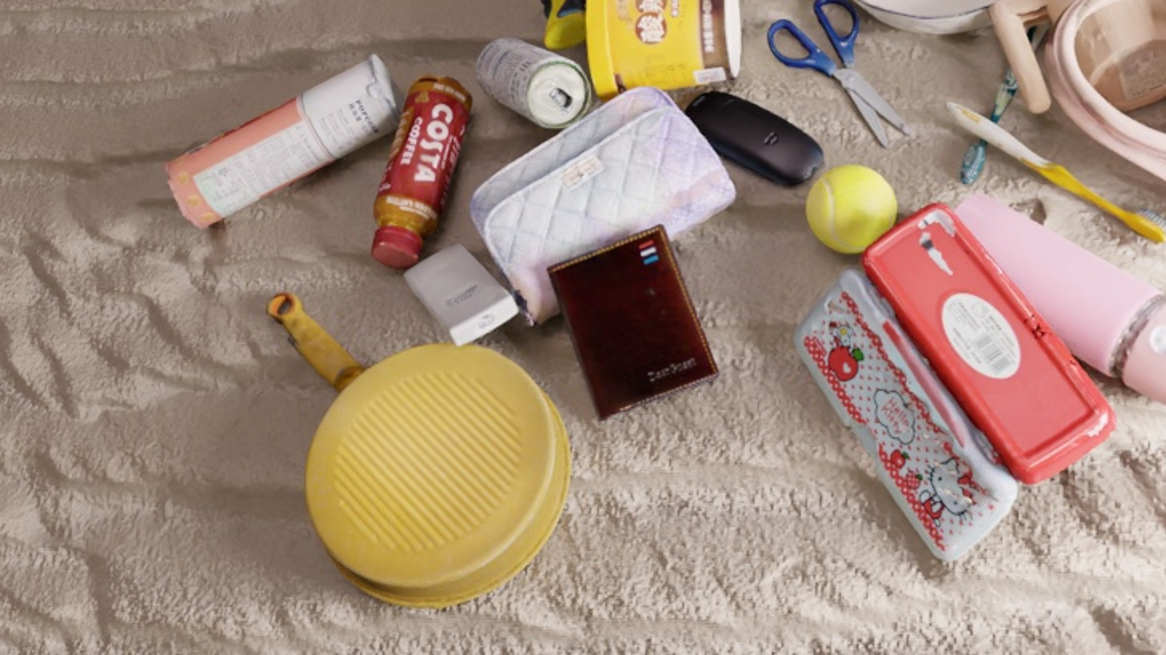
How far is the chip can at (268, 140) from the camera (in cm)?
132.1
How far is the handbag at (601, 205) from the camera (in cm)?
116.2
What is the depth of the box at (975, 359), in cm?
96.5
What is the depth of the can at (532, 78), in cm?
123.3
